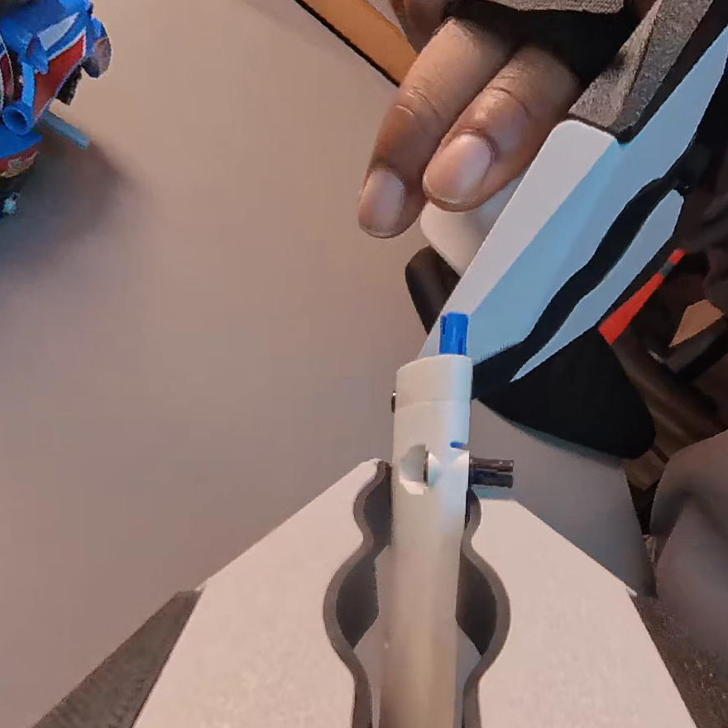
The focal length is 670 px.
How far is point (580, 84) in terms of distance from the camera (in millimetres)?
166

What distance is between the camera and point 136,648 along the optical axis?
0.082 metres

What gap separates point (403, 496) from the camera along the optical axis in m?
0.115

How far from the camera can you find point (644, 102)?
5.84 inches

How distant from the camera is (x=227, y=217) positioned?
0.322 m

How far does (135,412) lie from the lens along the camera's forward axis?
0.205 m

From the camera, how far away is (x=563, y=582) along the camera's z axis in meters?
0.090
